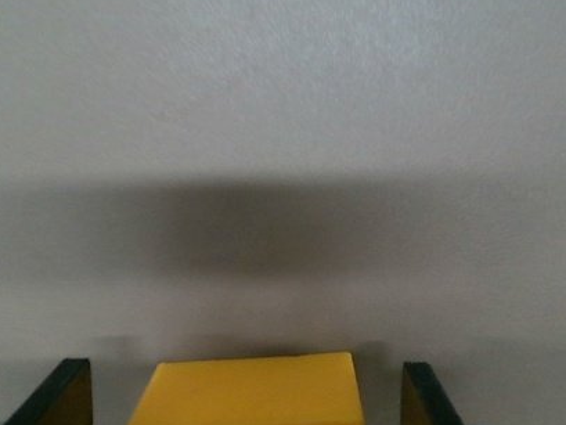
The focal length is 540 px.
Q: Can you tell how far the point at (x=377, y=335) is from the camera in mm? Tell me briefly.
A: Somewhere near 172 millimetres.
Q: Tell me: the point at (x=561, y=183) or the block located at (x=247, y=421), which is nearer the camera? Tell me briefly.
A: The block located at (x=247, y=421) is closer.
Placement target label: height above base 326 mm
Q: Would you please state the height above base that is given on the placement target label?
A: The stated height above base is 326 mm.
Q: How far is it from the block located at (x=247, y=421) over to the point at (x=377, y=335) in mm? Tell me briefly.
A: Straight line: 53 millimetres.
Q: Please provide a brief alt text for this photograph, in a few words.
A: Yellow block before a plain grey surface
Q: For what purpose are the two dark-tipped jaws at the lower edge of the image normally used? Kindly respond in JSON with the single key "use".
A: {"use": "gripping and holding objects"}
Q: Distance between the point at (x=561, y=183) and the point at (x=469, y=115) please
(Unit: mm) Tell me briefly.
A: Roughly 35 millimetres.
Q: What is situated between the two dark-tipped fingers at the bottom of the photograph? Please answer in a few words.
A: A yellow block
